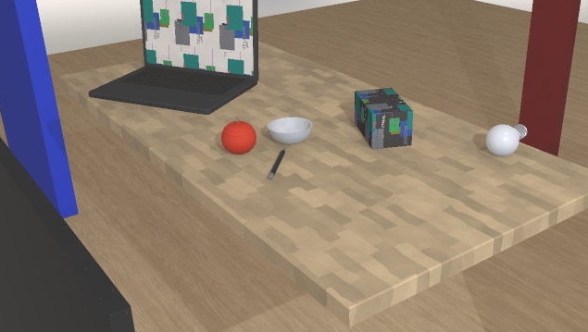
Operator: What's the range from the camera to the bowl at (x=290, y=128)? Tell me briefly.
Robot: I'd say 1.25 metres.
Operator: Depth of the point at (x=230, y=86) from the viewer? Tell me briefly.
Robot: 1.48 metres or so.
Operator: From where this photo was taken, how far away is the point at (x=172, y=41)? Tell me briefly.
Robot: Around 1.58 metres.
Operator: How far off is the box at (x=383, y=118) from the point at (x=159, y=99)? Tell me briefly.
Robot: About 0.51 metres, straight-line.
